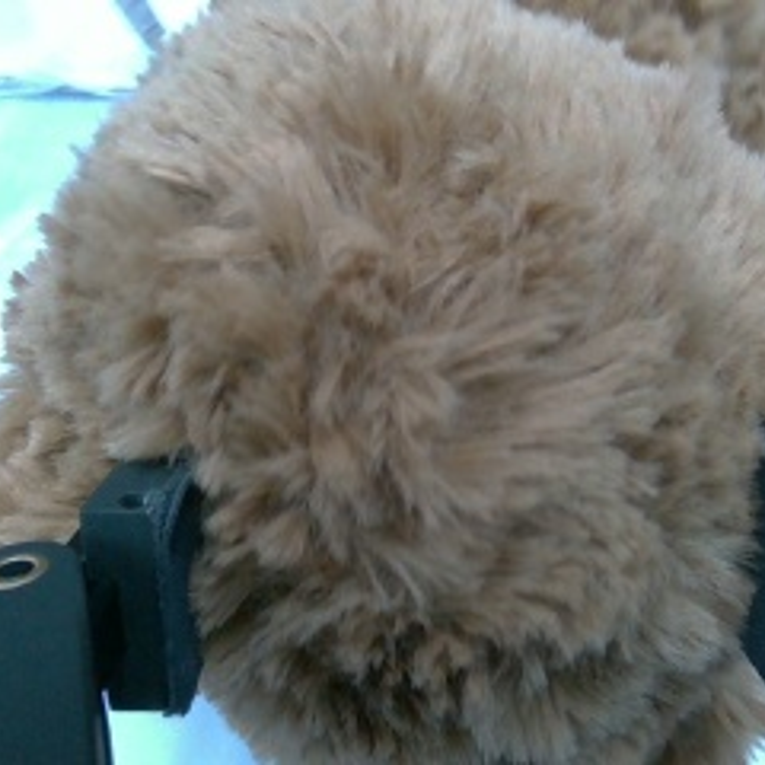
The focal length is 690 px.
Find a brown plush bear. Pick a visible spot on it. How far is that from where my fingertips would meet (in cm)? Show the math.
Where the fingertips would meet: at (454, 428), depth ≈ 11.4 cm
Brown plush bear: at (422, 278), depth ≈ 7.5 cm
Forward = object depth − fingertip depth = 7.5 − 11.4 = -3.9 cm
Right of the fingertips ≈ -0.7 cm
Down from the fingertips ≈ -1.9 cm
Straight-line distance = √(forward² + right² + down²) = √((-3.9)² + (-0.7)² + (-1.9)²) = 4.4 cm
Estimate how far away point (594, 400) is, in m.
0.075
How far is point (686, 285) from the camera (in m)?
0.079
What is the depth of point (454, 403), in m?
0.075
